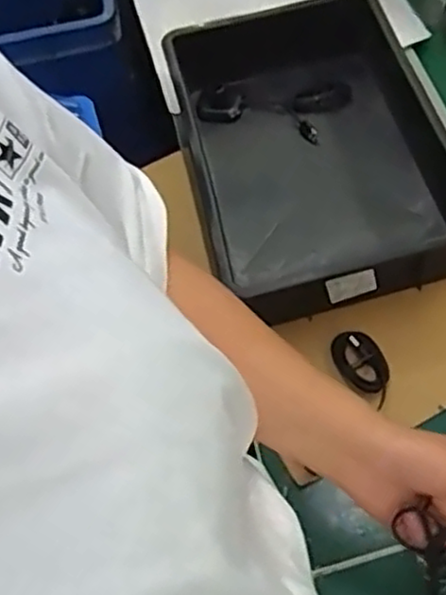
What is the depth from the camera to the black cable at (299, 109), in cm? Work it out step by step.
Edge pixels: (196, 108), (351, 103)
True size parallel to the image plane: about 19.8 cm
Size in pixels = sqrt((351 - 196)^2 + (108 - 103)^2) = 155 px
Focal length: about 690 px
Distance = focal length * true size / size in pixels = 690 * 19.8 / 155 = 88.1 cm
